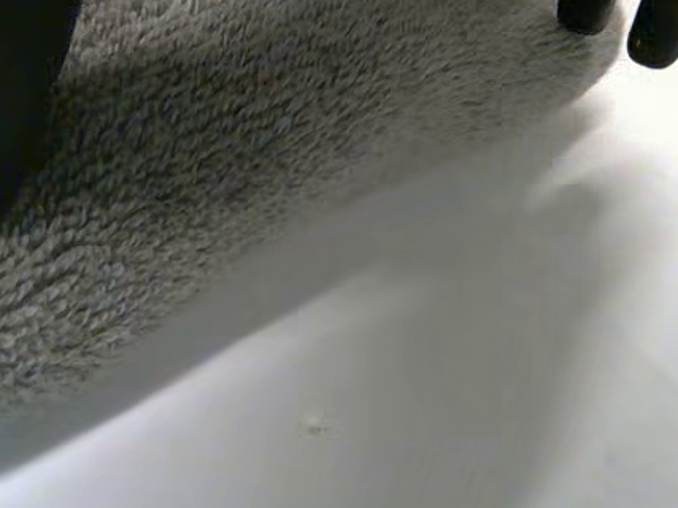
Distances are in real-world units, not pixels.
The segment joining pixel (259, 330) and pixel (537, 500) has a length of 6.3 cm.
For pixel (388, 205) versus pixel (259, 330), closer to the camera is pixel (259, 330).
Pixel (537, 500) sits 11.8 cm from the camera.
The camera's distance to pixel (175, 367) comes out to 12.4 cm.
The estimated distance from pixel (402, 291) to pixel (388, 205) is 2.4 cm.
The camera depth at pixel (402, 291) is 14.7 cm.
